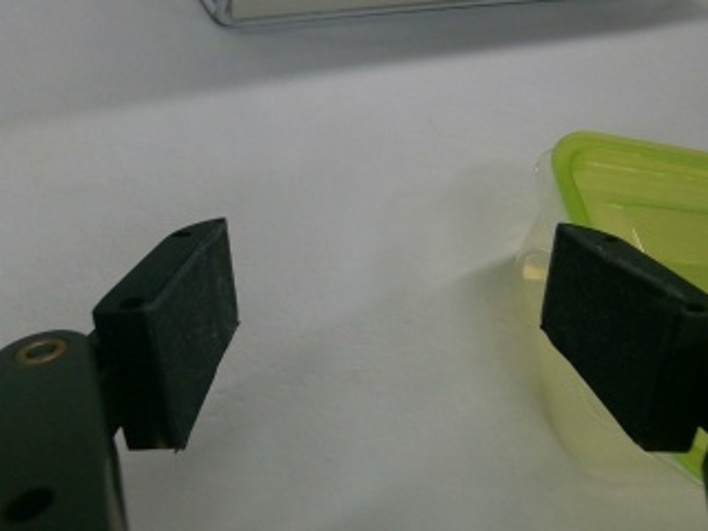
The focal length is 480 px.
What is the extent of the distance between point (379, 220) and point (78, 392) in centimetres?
12.5

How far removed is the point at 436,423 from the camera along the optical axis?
0.138 metres

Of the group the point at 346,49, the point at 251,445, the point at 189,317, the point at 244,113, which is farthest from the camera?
the point at 346,49

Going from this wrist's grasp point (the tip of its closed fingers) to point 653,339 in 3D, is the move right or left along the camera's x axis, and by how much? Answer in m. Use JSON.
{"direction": "right", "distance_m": 0.042}

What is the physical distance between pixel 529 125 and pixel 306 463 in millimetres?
188

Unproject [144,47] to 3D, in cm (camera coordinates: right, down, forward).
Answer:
(-8.4, -8.8, 19.4)

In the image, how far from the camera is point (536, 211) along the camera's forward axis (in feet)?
0.650

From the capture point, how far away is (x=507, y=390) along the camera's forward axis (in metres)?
0.149

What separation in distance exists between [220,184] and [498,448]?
0.402 ft

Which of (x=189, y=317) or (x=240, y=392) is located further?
(x=240, y=392)

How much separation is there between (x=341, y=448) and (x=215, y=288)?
0.060 metres

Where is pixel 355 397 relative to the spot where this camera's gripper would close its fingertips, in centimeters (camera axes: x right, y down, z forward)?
(-0.5, 4.2, 2.9)

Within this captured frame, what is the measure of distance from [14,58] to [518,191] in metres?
0.200

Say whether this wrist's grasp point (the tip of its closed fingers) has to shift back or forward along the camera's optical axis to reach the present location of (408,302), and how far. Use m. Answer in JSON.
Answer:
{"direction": "forward", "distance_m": 0.051}

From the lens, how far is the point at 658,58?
0.305 m

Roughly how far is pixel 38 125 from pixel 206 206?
2.49 inches

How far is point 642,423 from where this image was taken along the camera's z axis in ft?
0.257

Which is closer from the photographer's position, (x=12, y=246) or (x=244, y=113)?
(x=12, y=246)

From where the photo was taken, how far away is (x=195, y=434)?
0.120m

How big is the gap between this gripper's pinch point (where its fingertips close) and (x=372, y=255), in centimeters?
5.8

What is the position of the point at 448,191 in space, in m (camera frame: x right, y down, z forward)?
(0.038, -0.030, 0.192)

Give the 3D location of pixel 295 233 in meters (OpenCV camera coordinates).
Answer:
(-0.020, -0.011, 0.162)

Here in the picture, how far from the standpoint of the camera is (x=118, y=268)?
0.140 metres

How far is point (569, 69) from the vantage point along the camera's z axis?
10.62 inches

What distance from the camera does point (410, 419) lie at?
13.6 centimetres

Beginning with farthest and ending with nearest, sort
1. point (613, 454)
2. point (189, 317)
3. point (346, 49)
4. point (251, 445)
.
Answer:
point (346, 49) > point (613, 454) > point (251, 445) > point (189, 317)
